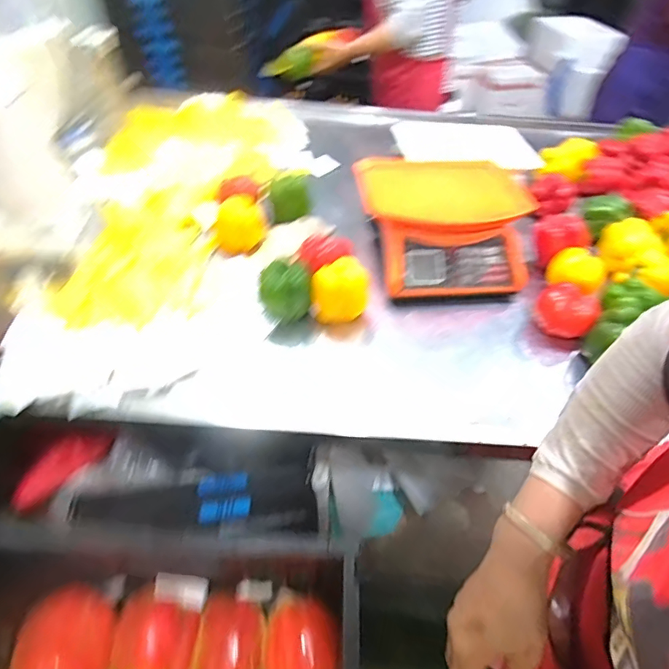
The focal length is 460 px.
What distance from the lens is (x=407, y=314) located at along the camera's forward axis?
0.769 metres

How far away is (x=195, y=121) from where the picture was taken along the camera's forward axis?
1129 mm

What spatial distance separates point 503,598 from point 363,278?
0.468m

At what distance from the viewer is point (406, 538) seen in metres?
1.009

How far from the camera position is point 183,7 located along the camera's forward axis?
1.364 m

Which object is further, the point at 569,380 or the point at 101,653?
the point at 569,380

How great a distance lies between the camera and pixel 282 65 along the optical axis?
136.4 centimetres

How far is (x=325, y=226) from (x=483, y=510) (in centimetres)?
70.9

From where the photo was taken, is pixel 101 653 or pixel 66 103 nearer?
pixel 101 653

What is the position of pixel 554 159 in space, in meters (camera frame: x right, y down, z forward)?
(0.499, -0.395, 1.045)

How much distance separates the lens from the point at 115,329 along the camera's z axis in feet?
2.123

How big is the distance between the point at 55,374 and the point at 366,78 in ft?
4.613

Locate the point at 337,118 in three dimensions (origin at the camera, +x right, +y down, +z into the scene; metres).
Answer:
(0.010, -0.656, 1.400)

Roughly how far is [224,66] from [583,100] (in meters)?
1.833

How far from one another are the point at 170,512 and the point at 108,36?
3.489ft

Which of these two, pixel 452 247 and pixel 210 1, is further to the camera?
pixel 210 1

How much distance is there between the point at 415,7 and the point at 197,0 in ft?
2.129

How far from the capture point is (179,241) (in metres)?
0.807

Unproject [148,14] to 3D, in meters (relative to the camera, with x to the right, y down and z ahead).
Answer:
(-0.516, -0.885, 1.278)

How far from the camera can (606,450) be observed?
33.8 centimetres

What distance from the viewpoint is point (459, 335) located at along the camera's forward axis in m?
0.759

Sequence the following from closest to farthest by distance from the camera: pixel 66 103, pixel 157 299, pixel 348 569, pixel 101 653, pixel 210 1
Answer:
pixel 348 569
pixel 101 653
pixel 157 299
pixel 66 103
pixel 210 1

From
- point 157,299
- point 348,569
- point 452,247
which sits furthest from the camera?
point 452,247
